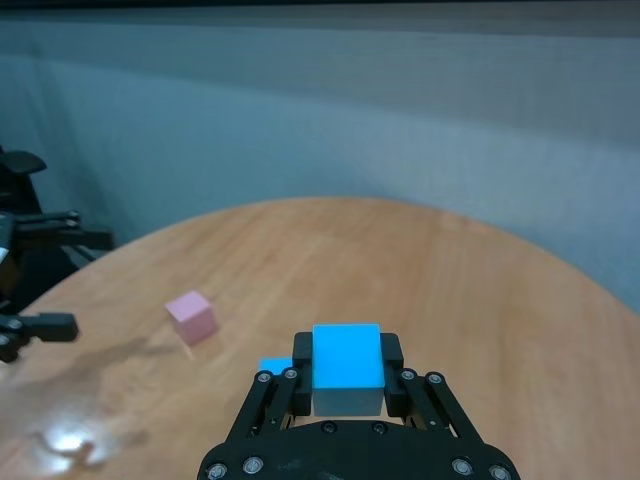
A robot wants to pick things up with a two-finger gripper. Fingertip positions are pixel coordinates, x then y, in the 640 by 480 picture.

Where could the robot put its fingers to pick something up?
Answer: [[166, 340], [218, 309]]

